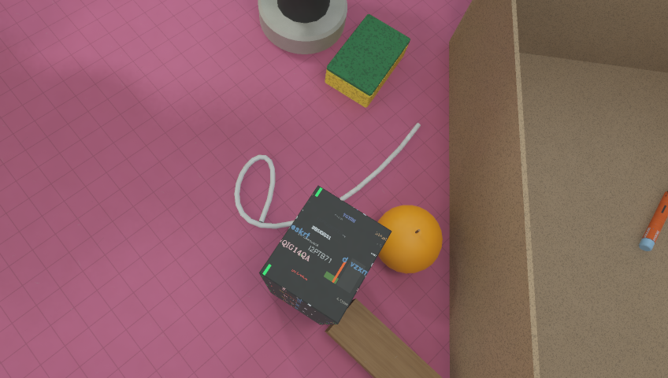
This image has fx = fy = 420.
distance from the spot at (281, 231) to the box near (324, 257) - 20.1 centimeters
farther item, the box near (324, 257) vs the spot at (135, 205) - The spot at (135, 205)
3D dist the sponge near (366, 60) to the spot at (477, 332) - 33.8 centimeters
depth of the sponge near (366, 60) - 53.0 centimeters
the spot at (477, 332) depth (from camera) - 40.3 centimeters
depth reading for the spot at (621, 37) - 55.3 centimeters
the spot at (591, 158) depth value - 55.7 centimeters
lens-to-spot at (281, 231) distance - 49.0 centimeters
